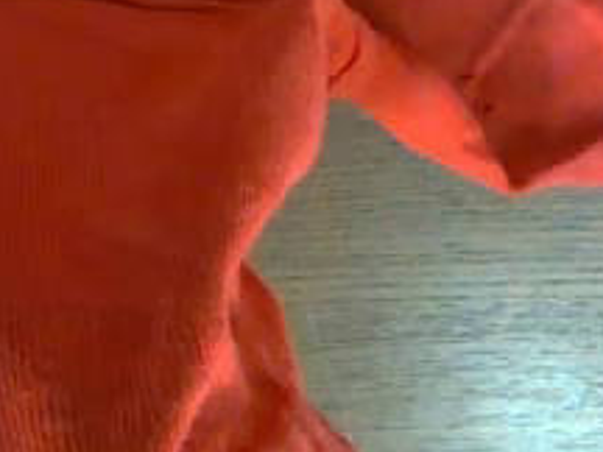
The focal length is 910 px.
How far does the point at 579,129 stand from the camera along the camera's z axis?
0.209m

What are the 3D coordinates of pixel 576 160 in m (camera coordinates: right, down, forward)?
(0.057, -0.014, 0.210)

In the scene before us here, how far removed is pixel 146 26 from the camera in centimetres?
15.8

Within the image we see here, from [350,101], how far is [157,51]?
56mm

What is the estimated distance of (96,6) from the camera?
0.158 meters

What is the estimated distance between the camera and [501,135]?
0.205m

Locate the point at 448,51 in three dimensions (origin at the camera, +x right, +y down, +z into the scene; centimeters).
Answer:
(2.9, -3.6, 19.6)

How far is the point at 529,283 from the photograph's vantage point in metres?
0.224

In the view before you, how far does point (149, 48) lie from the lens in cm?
15.2

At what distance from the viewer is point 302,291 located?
214 mm

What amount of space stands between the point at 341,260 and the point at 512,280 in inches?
1.58

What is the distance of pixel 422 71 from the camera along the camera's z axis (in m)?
0.194

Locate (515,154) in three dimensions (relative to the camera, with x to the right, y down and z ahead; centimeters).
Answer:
(4.4, -1.5, 20.7)

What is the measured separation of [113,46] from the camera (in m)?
0.150

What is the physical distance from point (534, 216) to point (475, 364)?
0.039m
